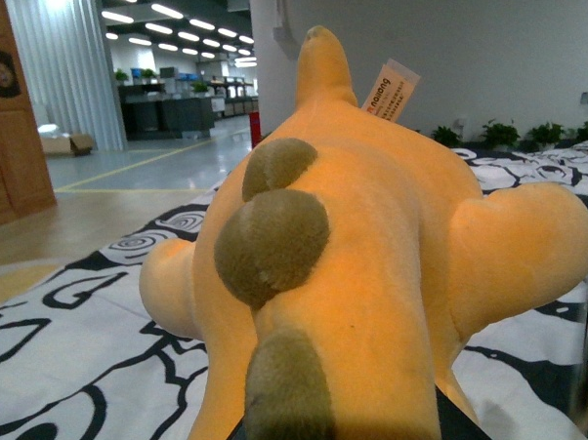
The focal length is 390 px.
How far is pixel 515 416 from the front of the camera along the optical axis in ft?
0.913

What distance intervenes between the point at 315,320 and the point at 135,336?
384 mm

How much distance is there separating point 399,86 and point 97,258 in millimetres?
544

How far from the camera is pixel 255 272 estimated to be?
0.060 m

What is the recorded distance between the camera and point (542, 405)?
285 millimetres

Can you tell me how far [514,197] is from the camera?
13.0cm

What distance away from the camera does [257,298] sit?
6.2 cm

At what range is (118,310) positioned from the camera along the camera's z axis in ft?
1.403

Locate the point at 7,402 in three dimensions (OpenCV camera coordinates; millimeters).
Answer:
(-227, 145, 310)

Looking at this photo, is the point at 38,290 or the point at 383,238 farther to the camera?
the point at 38,290

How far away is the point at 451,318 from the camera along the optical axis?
0.401 ft

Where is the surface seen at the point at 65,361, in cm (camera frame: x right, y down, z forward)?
(-20.5, 12.7, 35.0)

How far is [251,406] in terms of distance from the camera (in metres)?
0.053

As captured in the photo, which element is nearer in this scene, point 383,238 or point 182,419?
point 383,238

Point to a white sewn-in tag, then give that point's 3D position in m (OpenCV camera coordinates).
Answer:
[390,88], at (0.049, -0.067, 0.196)

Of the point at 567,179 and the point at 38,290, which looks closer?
the point at 38,290

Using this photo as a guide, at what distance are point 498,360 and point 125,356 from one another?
1.109 ft

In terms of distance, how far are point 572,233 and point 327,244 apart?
98 millimetres
